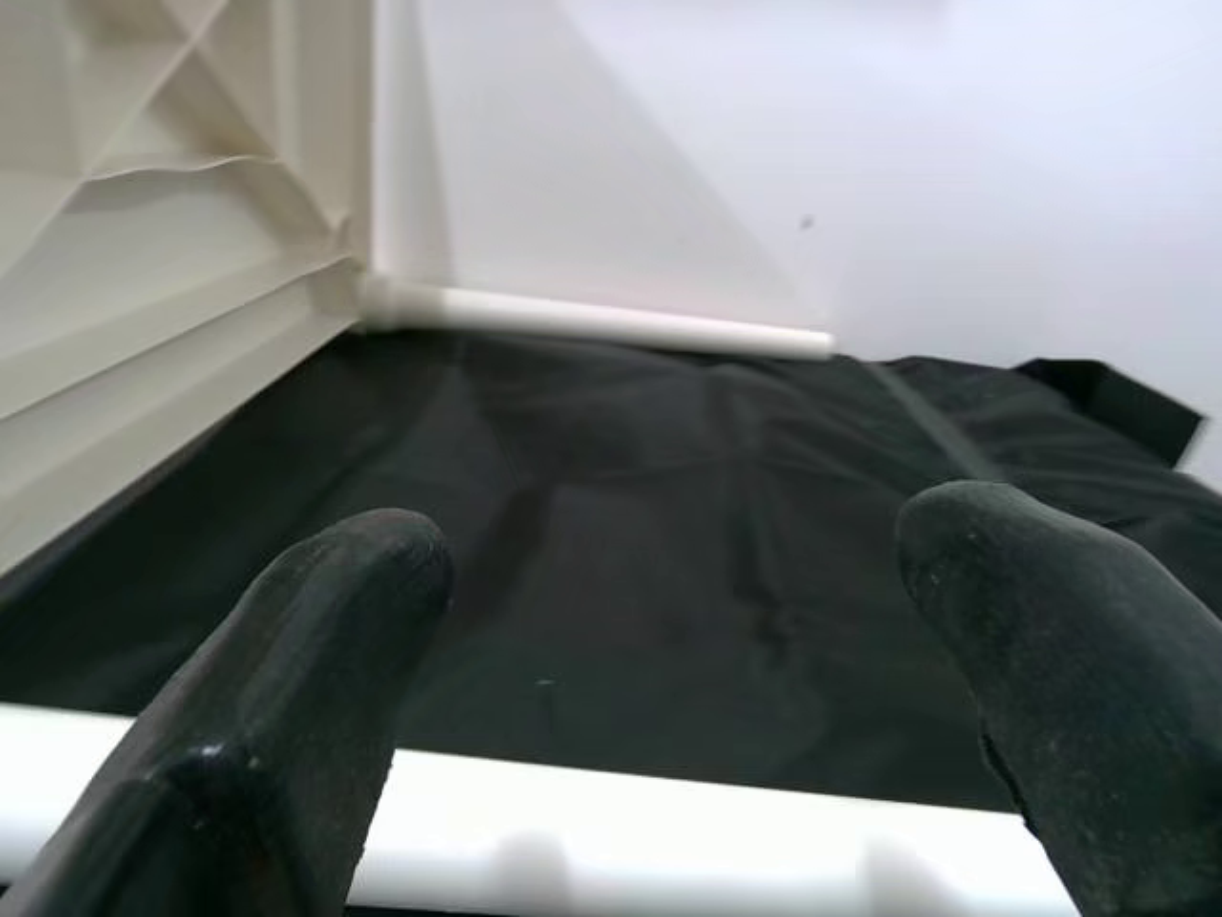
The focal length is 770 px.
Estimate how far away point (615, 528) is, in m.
0.340
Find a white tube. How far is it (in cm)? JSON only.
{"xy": [392, 304], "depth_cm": 65.3}
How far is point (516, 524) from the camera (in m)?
0.338
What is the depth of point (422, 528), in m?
0.093
